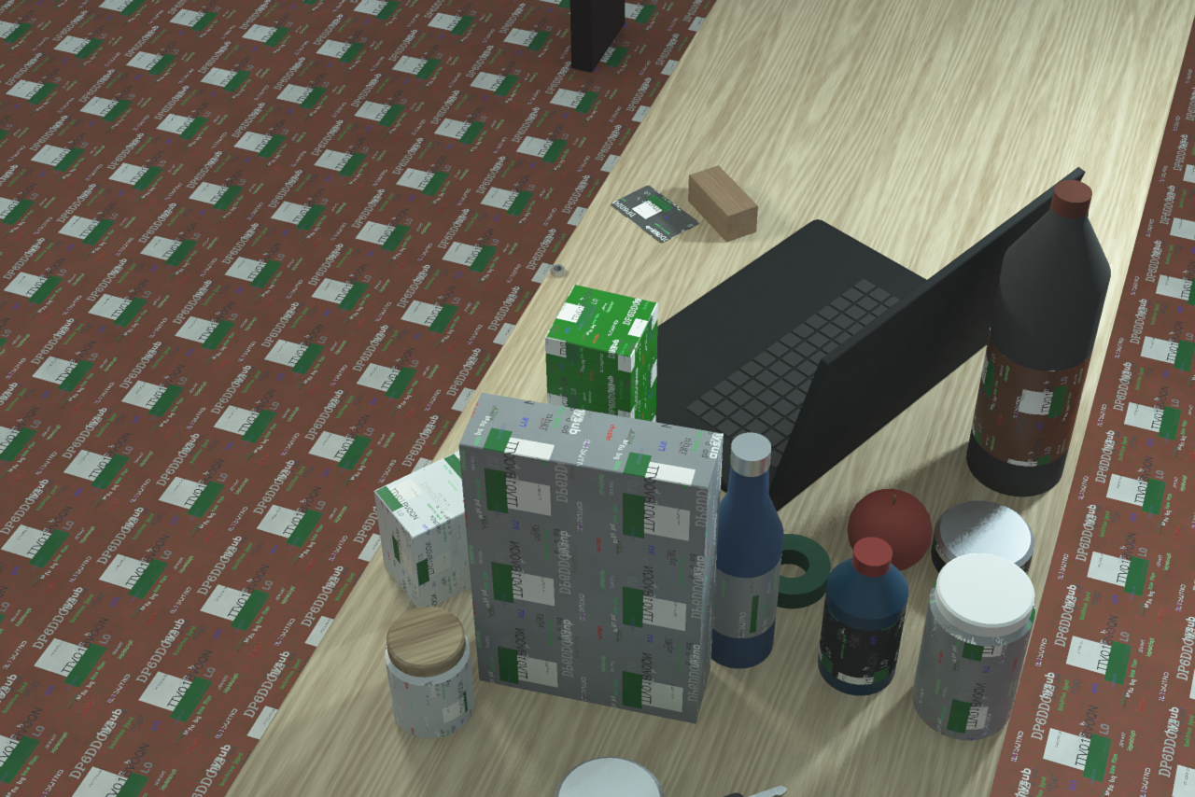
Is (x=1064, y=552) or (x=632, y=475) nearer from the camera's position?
(x=632, y=475)

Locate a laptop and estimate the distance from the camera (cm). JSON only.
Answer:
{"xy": [803, 314], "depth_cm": 179.8}

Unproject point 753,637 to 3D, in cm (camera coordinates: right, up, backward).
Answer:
(12.7, -19.4, -147.3)

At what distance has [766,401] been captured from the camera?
5.604ft

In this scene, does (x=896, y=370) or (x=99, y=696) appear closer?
(x=896, y=370)

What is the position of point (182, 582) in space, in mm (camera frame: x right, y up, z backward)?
(-546, -243, -2388)

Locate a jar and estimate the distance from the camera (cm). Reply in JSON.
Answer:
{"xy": [973, 646], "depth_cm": 135.8}

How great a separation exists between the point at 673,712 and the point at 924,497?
1.106 ft

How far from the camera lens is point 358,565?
7.899 feet

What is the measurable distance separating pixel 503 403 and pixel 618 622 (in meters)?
0.200

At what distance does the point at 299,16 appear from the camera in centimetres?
338.0

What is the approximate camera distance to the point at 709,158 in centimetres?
200.7

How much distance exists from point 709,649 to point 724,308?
454 mm

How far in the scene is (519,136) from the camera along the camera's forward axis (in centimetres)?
310.0

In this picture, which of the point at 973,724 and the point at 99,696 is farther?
the point at 99,696

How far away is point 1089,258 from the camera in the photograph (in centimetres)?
146.9

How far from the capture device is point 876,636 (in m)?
1.425

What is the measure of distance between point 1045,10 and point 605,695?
1.172 metres

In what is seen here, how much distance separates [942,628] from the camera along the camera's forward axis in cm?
136.9
